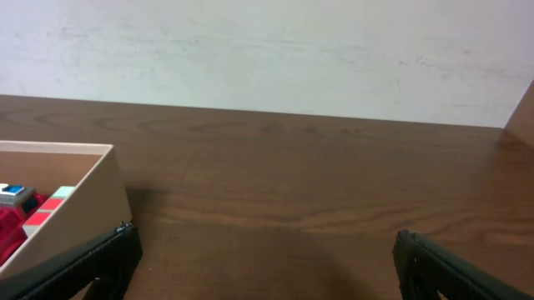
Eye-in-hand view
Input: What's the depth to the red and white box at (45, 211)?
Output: 9.6 in.
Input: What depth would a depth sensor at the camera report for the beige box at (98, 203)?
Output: It's 9.6 in away.
